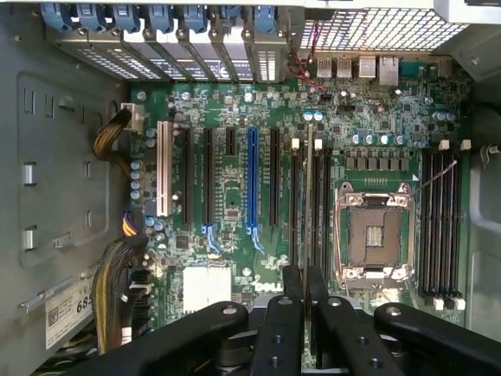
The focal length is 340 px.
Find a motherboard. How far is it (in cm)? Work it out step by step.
Pixel: (339, 176)
Edges: (130, 195), (467, 192)
Apparent size = √((467 - 130)² + (195 - 192)²) = 337 px
Real size ≈ 31.7 cm
Depth = focal length × real size / apparent size = 340 × 31.7 / 337 = 32.0 cm
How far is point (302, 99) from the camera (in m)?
0.321
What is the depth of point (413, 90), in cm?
32.1
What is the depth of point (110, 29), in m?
0.207
